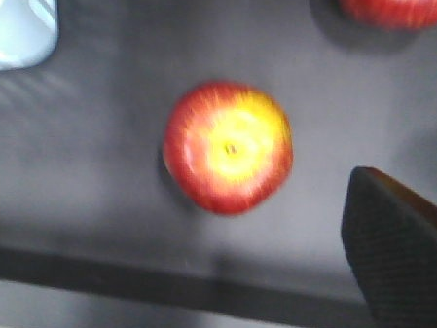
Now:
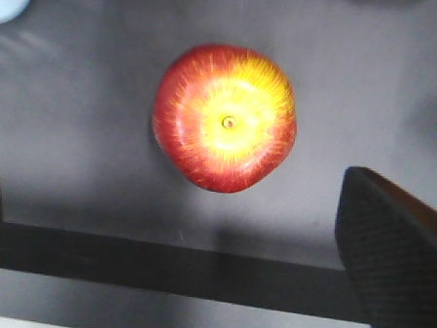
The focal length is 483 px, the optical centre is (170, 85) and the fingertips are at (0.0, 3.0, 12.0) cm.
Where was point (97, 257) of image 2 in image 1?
[106, 278]
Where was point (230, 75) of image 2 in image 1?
[233, 106]
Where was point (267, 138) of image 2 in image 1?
[266, 164]
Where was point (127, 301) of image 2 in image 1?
[137, 315]
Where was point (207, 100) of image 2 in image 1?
[213, 128]
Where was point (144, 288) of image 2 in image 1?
[152, 304]
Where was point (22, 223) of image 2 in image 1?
[34, 248]
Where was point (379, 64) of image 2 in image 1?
[367, 104]
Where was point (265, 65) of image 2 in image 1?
[264, 99]
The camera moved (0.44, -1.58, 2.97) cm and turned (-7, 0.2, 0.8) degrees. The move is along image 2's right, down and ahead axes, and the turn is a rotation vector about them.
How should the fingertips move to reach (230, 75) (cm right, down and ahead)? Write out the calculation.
Same point in image 1: (233, 106)
Lens distortion: small
With the camera's turn undone = (233, 106) rotated by (7, -0.2, -0.8) degrees = (231, 46)
Shift in y = 46 - 75 = -29 px
Pixels from centre = 46 - 85 = -39 px
Depth = (focal length × move down - pixels from centre × move ahead) / shift = (483 × (-1.58) - (-39) × 2.97) / (-29) = (-763.14 - (-115.83)) / (-29) = -647.31 / (-29) = 22.3 cm
Right of the camera = (x - centre x) × depth / focal length = (230 - 170) × 22.3 / 483 = 2.8 cm
Down from the camera = (y - centre y) × depth / focal length = (75 - 85) × 22.3 / 483 = -0.5 cm
From the fingertips = (right, down, depth) - fingertips = (2.8, -0.5, 22.3) - (0.0, 3.0, 12.0) = (2.8, -3.5, 10.3) cm
Between the fingers? no
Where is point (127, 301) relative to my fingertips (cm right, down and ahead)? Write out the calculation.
Same point in image 1: (137, 315)
Lens distortion: small
With the camera's turn undone = (137, 315) rotated by (7, -0.2, -0.8) degrees = (140, 247)
Shift in y = 247 - 301 = -54 px
Pixels from centre = 247 - 85 = 162 px
Depth = (focal length × move down - pixels from centre × move ahead) / shift = (483 × (-1.58) - 162 × 2.97) / (-54) = (-763.14 - 481.14) / (-54) = -1244.28 / (-54) = 23.0 cm
Right of the camera = (x - centre x) × depth / focal length = (127 - 170) × 23.0 / 483 = -2.0 cm
Down from the camera = (y - centre y) × depth / focal length = (301 - 85) × 23.0 / 483 = 10.3 cm
From the fingertips = (right, down, depth) - fingertips = (-2.0, 10.3, 23.0) - (0.0, 3.0, 12.0) = (-2.0, 7.3, 11.0) cm
Between the fingers? no
